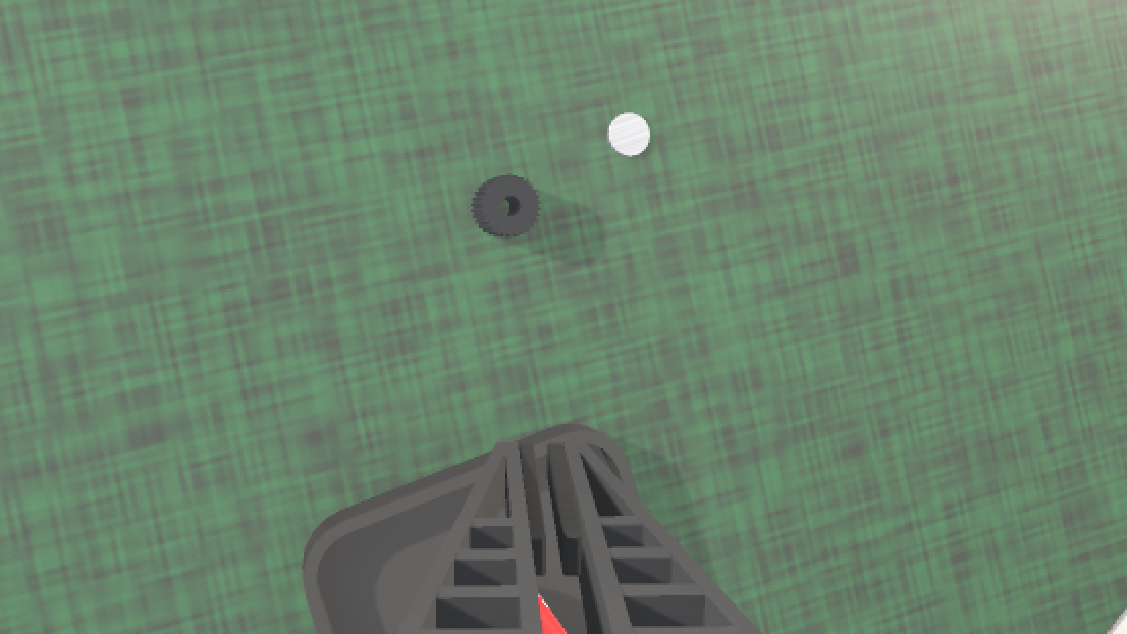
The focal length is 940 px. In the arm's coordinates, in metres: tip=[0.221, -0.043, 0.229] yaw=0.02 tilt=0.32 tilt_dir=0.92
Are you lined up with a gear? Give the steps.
Gear: at (518, 206)
Going straight down, the gripper lands at: (373, 320)
Error right in the image ~ 0.058 m
Error up in the image ~ 0.047 m
Image right, in the arm's axes = (cos(yaw), sin(yaw)) = (cos(0.02), sin(0.02)) = (1.000, 0.020)
Image up, in the arm's axes = (-sin(yaw), cos(yaw)) = (-0.020, 1.000)
Move = error right * image right + error up * image up = 0.058 * (1.000, 0.020) + 0.047 * (-0.020, 1.000) = (0.057, 0.048) m
Target = tip + move = (0.221, -0.043) + (0.057, 0.048) = (0.278, 0.005) m
Length of the move = sqrt(0.057**2 + 0.048**2) = 0.075 m
Lined up (within 0.02 m)? 0.075 >= 0.02, so no
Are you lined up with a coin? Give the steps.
Coin: at (628, 135)
Going straight down, the gripper lands at: (373, 320)
Error right in the image ~ 0.112 m
Error up in the image ~ 0.079 m
Image right, in the arm's axes = (cos(yaw), sin(yaw)) = (cos(0.02), sin(0.02)) = (1.000, 0.020)
Image up, in the arm's axes = (-sin(yaw), cos(yaw)) = (-0.020, 1.000)
Move = error right * image right + error up * image up = 0.112 * (1.000, 0.020) + 0.079 * (-0.020, 1.000) = (0.110, 0.081) m
Target = tip + move = (0.221, -0.043) + (0.110, 0.081) = (0.331, 0.038) m
Length of the move = sqrt(0.110**2 + 0.081**2) = 0.137 m
Lined up (within 0.02 m)? 0.137 >= 0.02, so no
